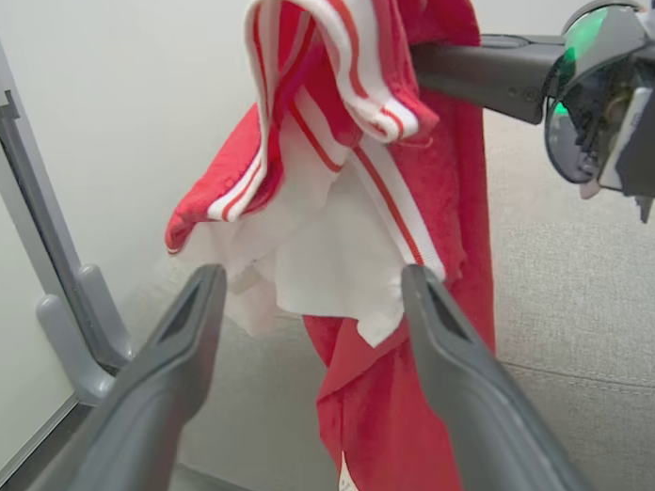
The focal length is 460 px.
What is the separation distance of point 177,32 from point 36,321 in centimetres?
53.8

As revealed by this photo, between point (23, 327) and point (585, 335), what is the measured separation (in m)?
0.638

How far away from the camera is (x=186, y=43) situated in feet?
2.757

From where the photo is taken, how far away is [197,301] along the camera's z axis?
0.094 metres

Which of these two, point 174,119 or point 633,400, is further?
point 174,119

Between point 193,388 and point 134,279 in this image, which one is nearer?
point 193,388

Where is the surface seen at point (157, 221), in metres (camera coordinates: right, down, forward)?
(-0.303, -0.043, 0.816)

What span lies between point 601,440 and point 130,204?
70.7cm

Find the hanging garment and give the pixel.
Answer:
[383, 155]

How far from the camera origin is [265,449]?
429mm

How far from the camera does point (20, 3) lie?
54.1 centimetres

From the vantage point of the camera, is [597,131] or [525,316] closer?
[597,131]

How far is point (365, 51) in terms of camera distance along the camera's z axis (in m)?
0.128

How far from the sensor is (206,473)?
50.3cm

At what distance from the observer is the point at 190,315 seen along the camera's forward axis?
0.090 meters

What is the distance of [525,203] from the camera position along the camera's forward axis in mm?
456

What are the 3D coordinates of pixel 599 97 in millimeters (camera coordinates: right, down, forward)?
(87, -47, 146)

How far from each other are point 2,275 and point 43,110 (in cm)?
21.7
